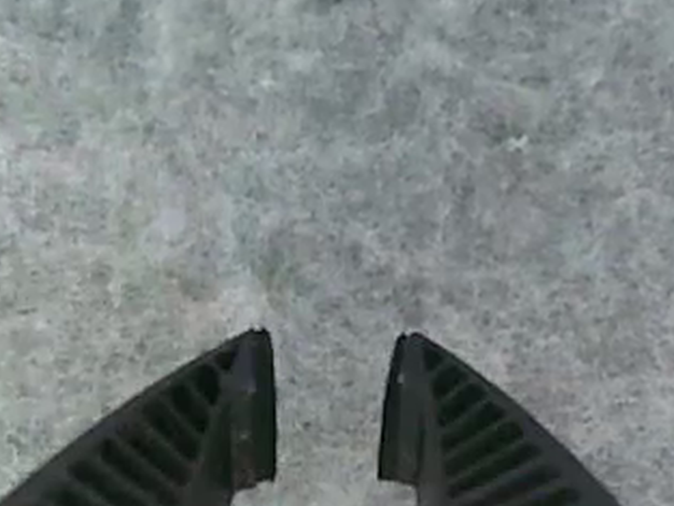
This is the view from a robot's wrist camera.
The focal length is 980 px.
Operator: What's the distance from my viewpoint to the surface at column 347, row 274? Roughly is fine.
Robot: 15 centimetres
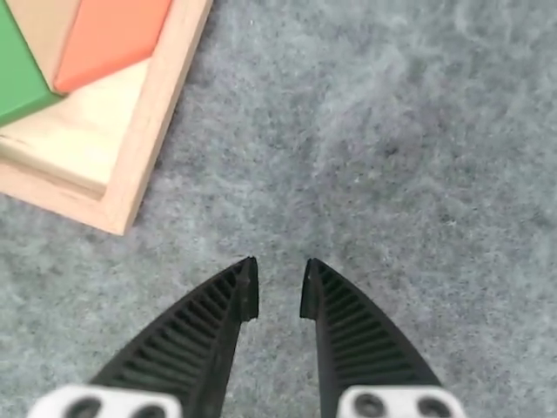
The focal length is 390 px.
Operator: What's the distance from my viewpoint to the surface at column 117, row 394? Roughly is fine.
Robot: 7 centimetres
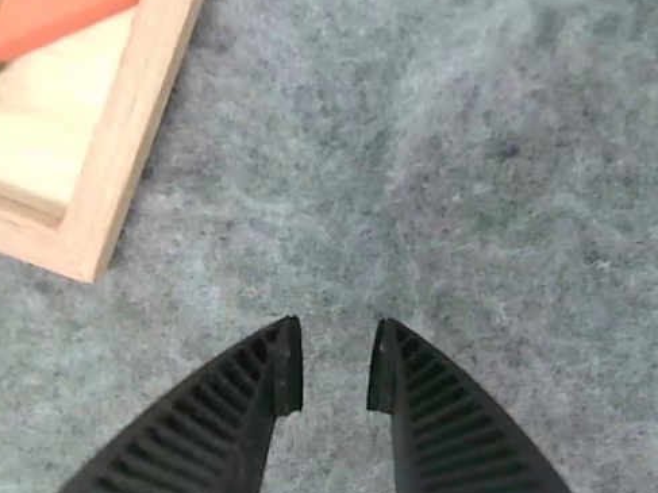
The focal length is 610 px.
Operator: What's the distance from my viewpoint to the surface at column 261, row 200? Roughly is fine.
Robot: 14 centimetres
